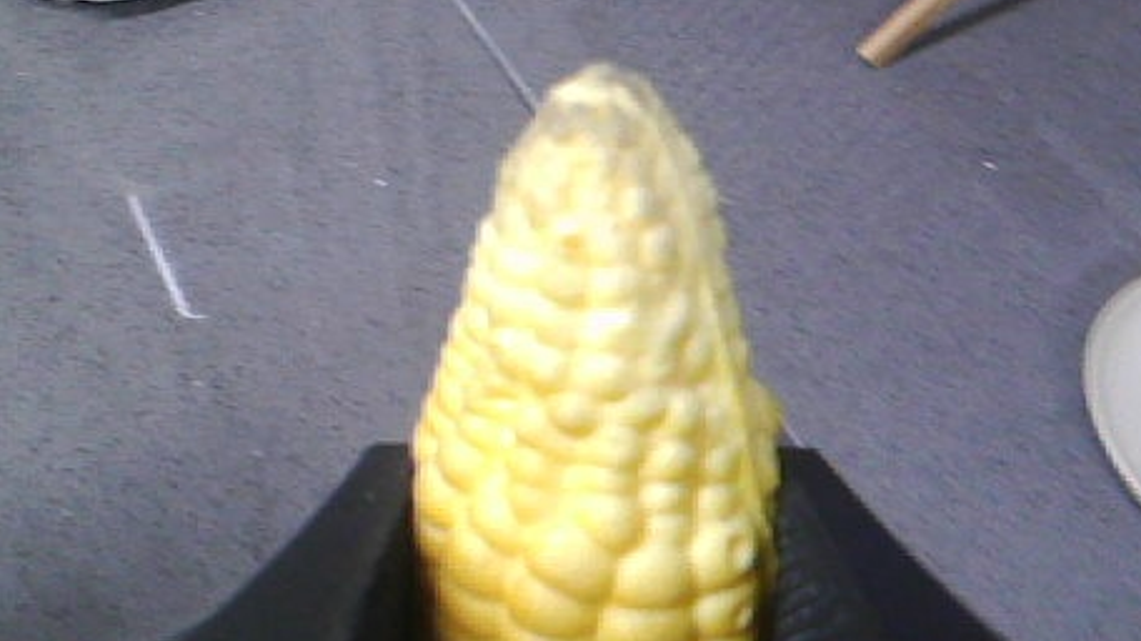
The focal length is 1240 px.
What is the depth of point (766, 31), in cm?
81.8
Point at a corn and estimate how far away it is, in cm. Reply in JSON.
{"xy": [594, 436], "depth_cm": 10.0}
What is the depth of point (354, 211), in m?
0.72
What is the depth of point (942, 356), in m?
0.64
